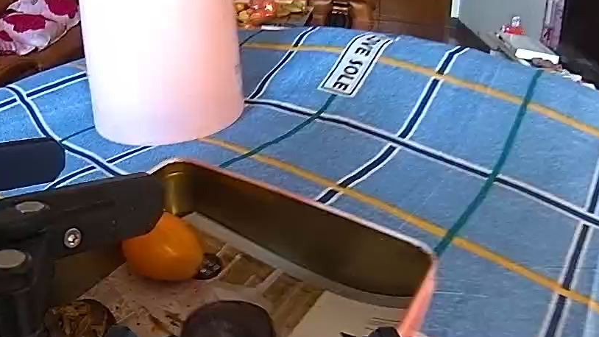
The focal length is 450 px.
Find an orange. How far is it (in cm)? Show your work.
Position in the image: (168, 254)
Edges: (137, 273), (195, 232)
Size in pixels = sqrt((195 - 137)^2 + (273 - 232)^2) = 71 px
True size: about 3.6 cm
Distance from the camera = focal length * true size / size in pixels = 450 * 3.6 / 71 = 22.8 cm
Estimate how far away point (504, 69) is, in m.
0.323
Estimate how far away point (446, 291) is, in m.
0.212
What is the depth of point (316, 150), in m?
0.333
